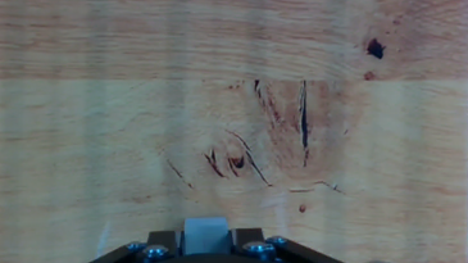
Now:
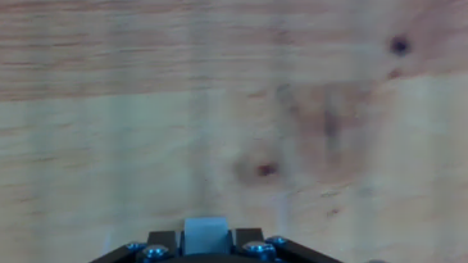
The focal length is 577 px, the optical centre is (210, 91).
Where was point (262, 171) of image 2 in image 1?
[232, 164]
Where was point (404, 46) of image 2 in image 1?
[380, 50]
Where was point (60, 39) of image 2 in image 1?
[36, 20]
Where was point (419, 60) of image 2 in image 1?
[394, 64]
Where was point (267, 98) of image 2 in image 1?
[240, 91]
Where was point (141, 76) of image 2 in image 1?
[116, 62]
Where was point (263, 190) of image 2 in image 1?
[231, 183]
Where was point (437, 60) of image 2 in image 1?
[414, 64]
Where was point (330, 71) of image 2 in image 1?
[305, 68]
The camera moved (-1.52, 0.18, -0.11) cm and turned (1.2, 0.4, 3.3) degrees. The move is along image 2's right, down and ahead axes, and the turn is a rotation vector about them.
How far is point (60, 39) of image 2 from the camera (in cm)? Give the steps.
In image 1: (36, 20)
Lens distortion: small
Corrected for the turn = (36, 20) rotated by (-1.2, -0.4, -3.3) degrees = (29, 42)
Parallax in x = 29 - 60 = -31 px
Pixels from centre = 29 - 210 = -181 px
Depth = (focal length × move right - pixels from centre × move ahead) / parallax = (577 × (-1.52) - (-181) × (-0.11)) / (-31) = (-877.04 - 19.91) / (-31) = -896.95 / (-31) = 28.9 cm
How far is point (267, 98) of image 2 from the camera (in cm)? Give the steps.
In image 1: (240, 91)
Lens distortion: small
Corrected for the turn = (240, 91) rotated by (-1.2, -0.4, -3.3) degrees = (236, 101)
Parallax in x = 236 - 267 = -31 px
Pixels from centre = 236 - 210 = 26 px
Depth = (focal length × move right - pixels from centre × move ahead) / parallax = (577 × (-1.52) - 26 × (-0.11)) / (-31) = (-877.04 - (-2.86)) / (-31) = -874.18 / (-31) = 28.2 cm
